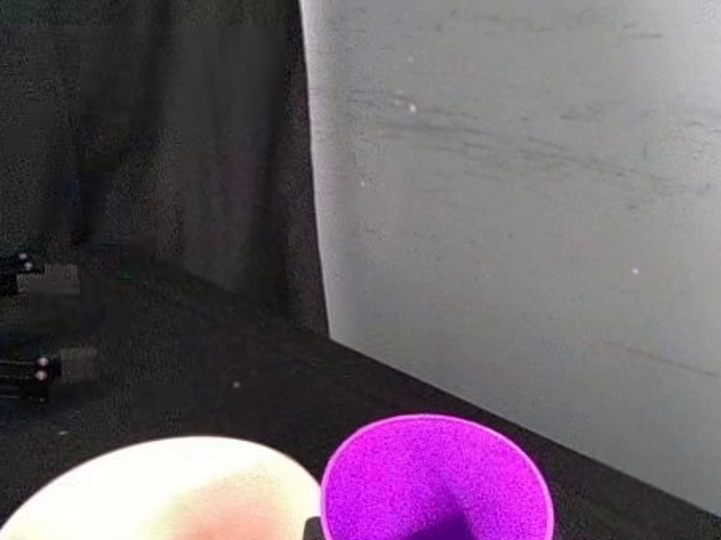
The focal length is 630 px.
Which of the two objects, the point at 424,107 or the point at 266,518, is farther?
the point at 424,107

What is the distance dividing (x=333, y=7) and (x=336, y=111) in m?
0.14

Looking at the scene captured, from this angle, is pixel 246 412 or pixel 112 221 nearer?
pixel 246 412

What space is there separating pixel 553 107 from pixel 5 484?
2.060 feet

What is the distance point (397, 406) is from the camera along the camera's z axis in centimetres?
48.7

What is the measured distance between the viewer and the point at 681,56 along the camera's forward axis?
60.5cm

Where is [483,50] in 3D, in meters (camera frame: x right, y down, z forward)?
(0.146, -0.260, 0.755)

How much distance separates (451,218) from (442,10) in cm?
25.6

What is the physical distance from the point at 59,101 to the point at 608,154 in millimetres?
666

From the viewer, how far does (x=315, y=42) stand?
945 millimetres

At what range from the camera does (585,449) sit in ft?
2.57

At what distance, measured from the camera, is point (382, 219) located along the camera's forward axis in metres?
0.93

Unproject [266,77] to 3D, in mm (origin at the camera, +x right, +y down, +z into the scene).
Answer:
(-129, -264, 887)

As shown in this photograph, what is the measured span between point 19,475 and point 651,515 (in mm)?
415

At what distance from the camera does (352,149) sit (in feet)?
3.09

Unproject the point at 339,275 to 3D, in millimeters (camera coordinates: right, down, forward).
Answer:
(-33, 10, 1031)

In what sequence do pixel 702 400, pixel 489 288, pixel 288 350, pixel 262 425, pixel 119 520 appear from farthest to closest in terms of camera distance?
pixel 489 288 > pixel 702 400 > pixel 288 350 > pixel 262 425 > pixel 119 520

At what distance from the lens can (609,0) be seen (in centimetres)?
64.1

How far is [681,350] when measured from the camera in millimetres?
667

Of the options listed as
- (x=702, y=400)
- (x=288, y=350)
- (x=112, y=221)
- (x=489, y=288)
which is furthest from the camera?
(x=112, y=221)

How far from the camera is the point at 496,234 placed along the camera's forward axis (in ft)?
2.62

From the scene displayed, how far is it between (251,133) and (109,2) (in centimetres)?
23.6
